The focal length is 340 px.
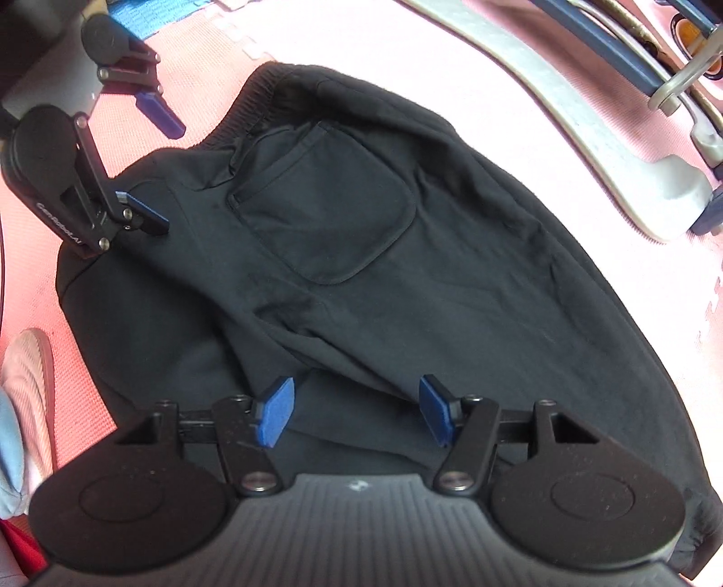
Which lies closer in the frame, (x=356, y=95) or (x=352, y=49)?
(x=356, y=95)

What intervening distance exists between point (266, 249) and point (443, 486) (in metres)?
0.252

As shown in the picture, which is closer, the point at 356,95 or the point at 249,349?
the point at 249,349

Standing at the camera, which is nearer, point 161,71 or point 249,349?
point 249,349

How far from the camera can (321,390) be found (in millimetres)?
253

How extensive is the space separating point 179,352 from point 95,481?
0.219 meters

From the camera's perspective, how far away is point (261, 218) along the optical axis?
27.6 centimetres

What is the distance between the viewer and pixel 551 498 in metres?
0.047

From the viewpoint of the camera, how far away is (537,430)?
0.073 meters

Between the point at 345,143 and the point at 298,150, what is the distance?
0.146 ft

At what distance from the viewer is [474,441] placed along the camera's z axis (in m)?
0.070

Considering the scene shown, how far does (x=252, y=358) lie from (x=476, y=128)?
0.337m

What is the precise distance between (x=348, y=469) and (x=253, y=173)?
262 mm

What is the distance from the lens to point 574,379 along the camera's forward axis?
26.7cm

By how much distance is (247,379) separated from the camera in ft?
0.743

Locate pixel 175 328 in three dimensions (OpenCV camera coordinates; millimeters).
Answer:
(-152, 18, 248)

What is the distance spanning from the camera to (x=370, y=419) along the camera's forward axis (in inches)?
9.83

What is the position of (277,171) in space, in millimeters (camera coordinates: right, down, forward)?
(-75, -121, 281)

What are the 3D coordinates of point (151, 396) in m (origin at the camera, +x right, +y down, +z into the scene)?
(-0.175, 0.075, 0.237)

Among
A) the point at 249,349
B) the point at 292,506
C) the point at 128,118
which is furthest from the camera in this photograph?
the point at 128,118

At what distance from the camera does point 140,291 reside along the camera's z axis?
0.249 metres

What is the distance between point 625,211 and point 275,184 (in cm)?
41.1

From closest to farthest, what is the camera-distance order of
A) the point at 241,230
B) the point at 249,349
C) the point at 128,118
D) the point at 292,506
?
1. the point at 292,506
2. the point at 249,349
3. the point at 241,230
4. the point at 128,118
